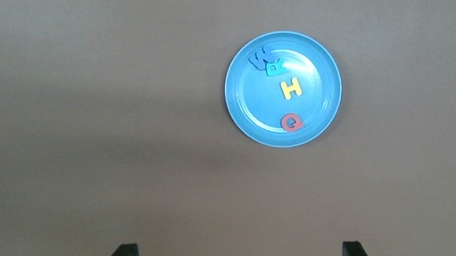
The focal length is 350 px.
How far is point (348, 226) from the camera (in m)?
0.647
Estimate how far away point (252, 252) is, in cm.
66.0
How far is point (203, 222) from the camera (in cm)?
65.3
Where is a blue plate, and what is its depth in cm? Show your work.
Location: (283, 83)
Edge pixels: (225, 89), (341, 89)
Size in the image = 341 - 225 = 116 px
Physical size ≈ 19.8 cm
Distance = focal length · physical size / size in the image = 350 · 19.8 / 116 = 59.7 cm
